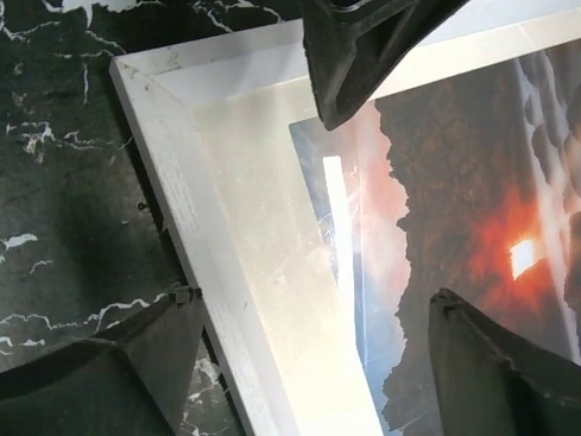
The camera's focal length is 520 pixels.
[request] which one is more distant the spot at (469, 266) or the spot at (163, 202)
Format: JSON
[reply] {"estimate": "spot at (469, 266)"}
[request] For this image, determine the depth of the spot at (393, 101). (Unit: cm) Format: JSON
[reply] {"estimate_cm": 27.8}
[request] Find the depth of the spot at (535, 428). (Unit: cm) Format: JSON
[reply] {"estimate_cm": 6.6}
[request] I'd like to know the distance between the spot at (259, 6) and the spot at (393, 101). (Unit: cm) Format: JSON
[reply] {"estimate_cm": 8.4}
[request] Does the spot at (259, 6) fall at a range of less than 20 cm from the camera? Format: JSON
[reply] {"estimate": false}
